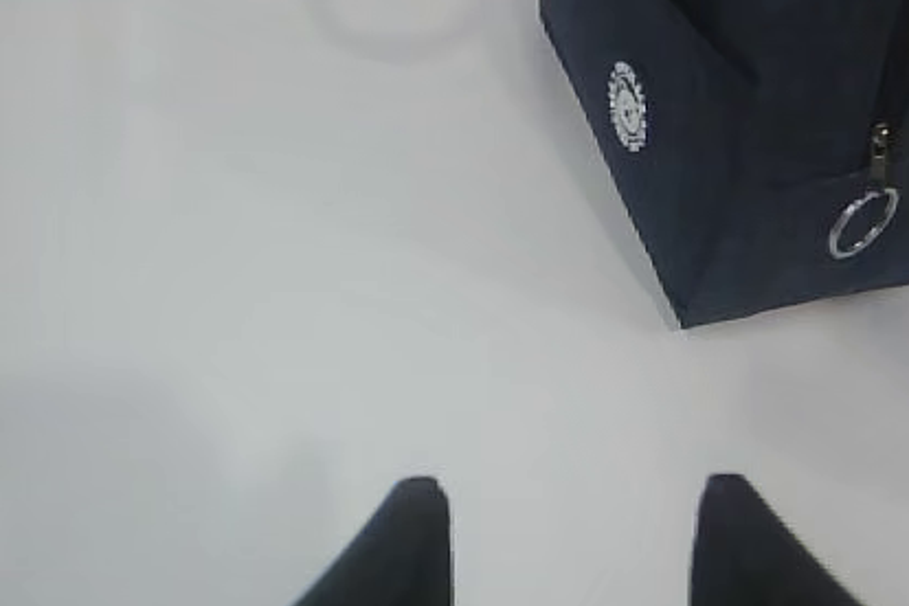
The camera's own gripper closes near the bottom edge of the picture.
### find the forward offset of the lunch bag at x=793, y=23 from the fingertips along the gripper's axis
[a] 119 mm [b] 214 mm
[b] 214 mm

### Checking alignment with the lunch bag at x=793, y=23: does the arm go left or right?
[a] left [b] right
[b] right

